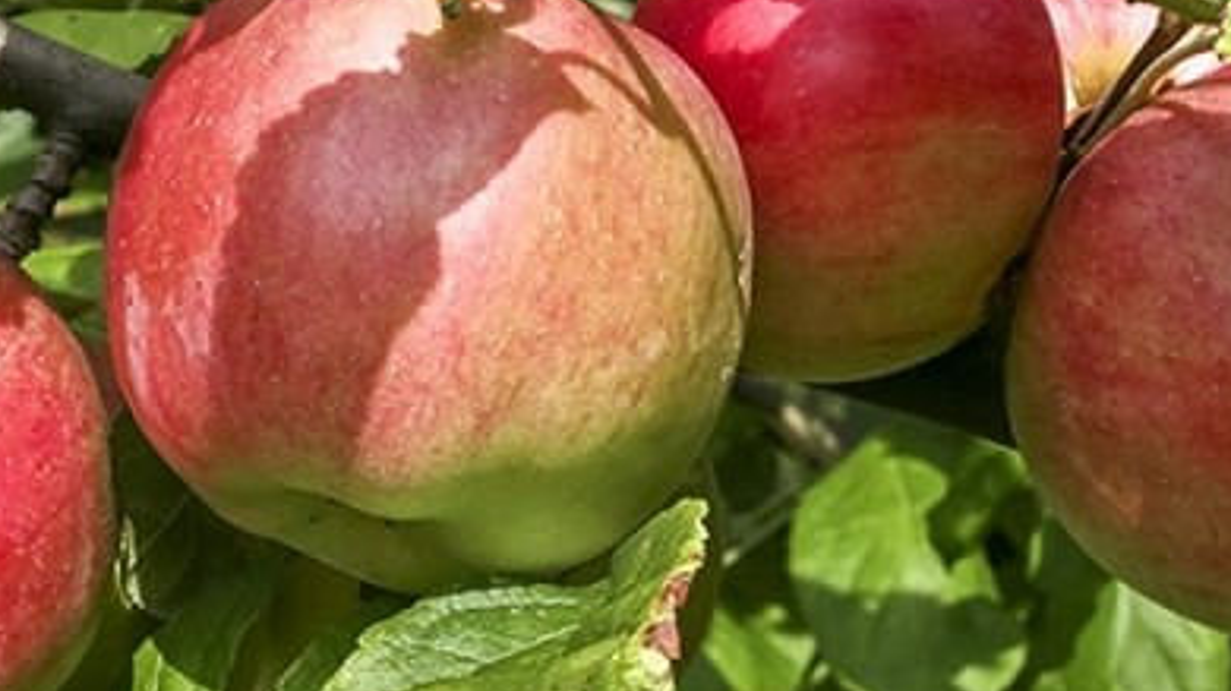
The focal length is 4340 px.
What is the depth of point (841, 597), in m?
0.784
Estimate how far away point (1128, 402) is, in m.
0.576
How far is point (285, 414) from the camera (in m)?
0.533
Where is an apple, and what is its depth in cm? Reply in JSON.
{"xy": [427, 269], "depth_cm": 52.6}
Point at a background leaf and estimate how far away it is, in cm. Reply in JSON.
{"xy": [901, 597], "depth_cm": 77.9}
